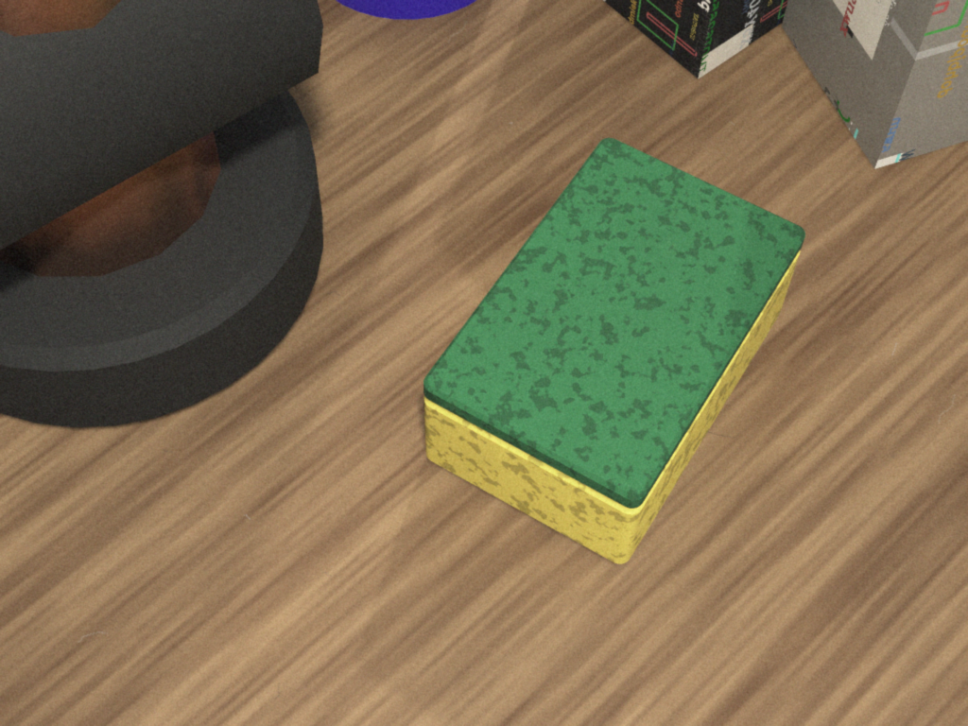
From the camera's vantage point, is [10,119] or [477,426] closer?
[10,119]

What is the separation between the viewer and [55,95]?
0.298m

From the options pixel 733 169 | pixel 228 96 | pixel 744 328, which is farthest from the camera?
pixel 733 169

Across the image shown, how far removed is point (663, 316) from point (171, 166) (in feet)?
0.395

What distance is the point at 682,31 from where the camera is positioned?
17.27 inches

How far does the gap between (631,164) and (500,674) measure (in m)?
0.131

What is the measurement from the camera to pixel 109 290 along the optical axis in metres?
0.362

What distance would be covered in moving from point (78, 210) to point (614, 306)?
0.414 ft

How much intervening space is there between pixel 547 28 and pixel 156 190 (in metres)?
0.155

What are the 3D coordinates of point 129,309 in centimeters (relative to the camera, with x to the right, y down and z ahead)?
(-8.5, -1.3, 36.0)

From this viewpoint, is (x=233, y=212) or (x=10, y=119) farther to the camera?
(x=233, y=212)

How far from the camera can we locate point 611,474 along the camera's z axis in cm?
33.6

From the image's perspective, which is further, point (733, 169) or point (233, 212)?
point (733, 169)

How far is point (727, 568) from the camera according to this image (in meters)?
0.365

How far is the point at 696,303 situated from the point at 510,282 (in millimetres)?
45

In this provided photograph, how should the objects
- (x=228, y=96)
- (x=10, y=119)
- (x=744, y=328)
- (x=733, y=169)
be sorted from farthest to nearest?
1. (x=733, y=169)
2. (x=744, y=328)
3. (x=228, y=96)
4. (x=10, y=119)

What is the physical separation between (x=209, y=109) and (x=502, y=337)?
0.278ft

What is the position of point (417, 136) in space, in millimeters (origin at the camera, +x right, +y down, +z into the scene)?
(-19, -65, 434)

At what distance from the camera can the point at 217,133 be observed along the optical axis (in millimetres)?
388

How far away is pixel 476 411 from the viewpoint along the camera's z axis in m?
0.344

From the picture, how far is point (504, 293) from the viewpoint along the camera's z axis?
1.184ft

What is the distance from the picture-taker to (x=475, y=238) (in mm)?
415

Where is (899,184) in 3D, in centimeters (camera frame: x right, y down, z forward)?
(11.8, -5.0, 42.7)
